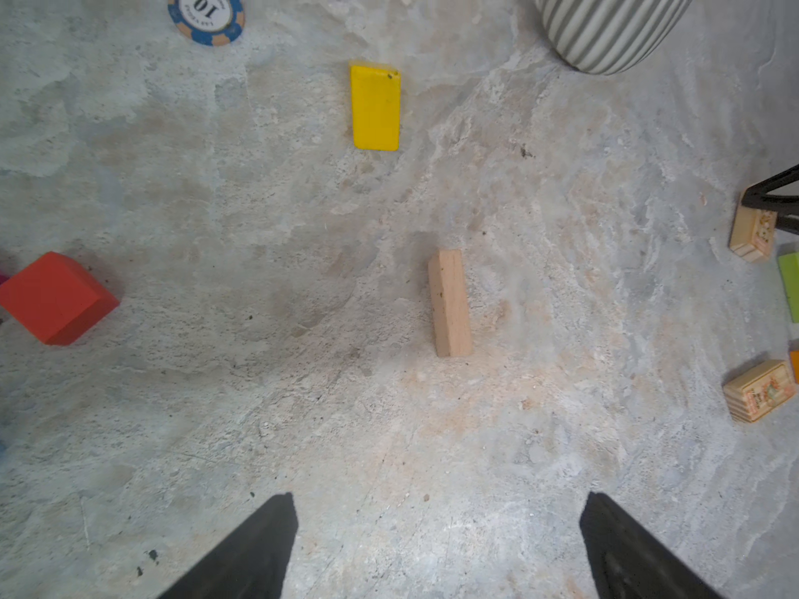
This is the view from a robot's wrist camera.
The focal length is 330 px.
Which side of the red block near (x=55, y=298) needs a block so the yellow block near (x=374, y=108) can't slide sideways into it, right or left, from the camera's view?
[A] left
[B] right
[B] right
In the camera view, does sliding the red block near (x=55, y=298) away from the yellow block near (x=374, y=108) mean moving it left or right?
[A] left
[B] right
[A] left
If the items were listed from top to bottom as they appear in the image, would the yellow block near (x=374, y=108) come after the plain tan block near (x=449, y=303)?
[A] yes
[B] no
[B] no
